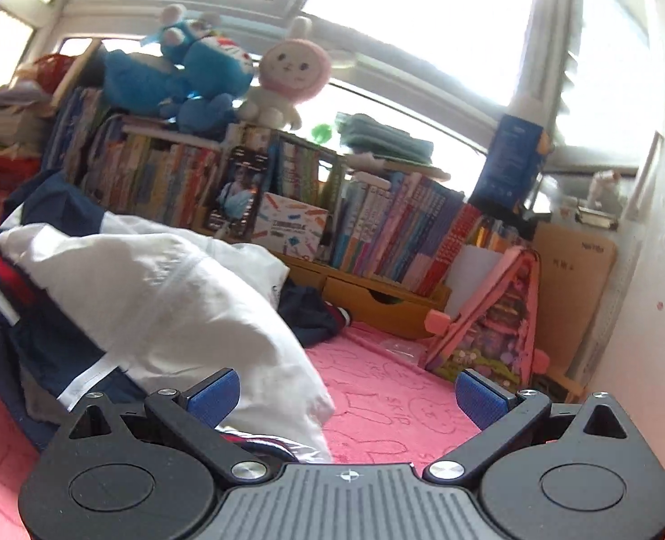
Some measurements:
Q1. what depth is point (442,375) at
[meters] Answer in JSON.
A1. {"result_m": 0.482}

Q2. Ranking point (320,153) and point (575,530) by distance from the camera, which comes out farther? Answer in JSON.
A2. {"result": "point (320,153)"}

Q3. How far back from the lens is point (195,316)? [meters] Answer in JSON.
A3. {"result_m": 0.219}

